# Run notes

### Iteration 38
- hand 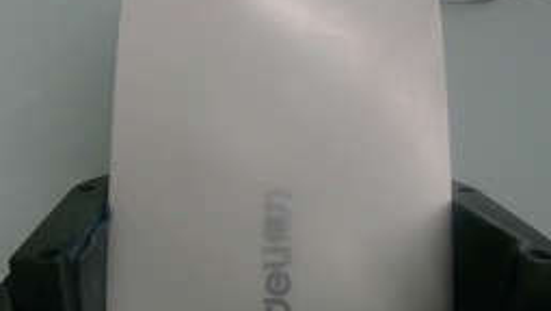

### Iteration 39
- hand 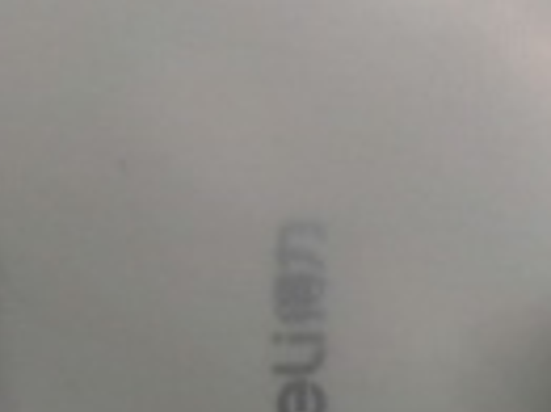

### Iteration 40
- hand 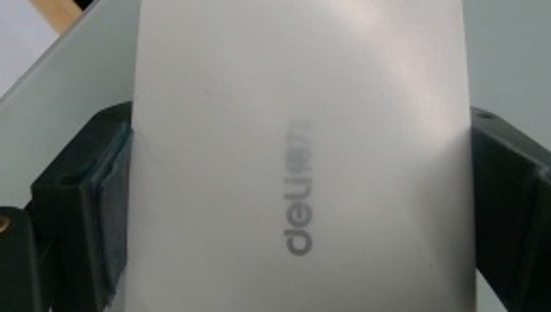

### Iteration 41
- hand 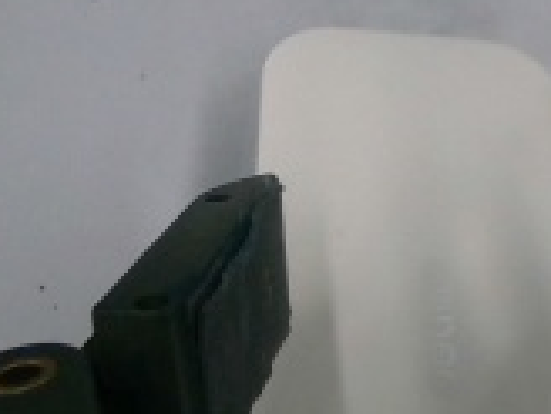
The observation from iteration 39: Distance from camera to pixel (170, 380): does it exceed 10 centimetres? No
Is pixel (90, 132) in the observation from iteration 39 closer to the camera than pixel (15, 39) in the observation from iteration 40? Yes
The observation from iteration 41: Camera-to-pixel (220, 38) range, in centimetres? 17.5 centimetres
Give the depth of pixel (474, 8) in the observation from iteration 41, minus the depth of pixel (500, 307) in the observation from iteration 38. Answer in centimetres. 10.4 centimetres
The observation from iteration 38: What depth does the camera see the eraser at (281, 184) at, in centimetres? 8.7 centimetres
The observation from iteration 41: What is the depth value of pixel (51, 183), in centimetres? 16.0 centimetres
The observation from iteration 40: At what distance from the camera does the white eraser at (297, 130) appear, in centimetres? 8.6 centimetres
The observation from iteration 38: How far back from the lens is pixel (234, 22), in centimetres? 9.3 centimetres
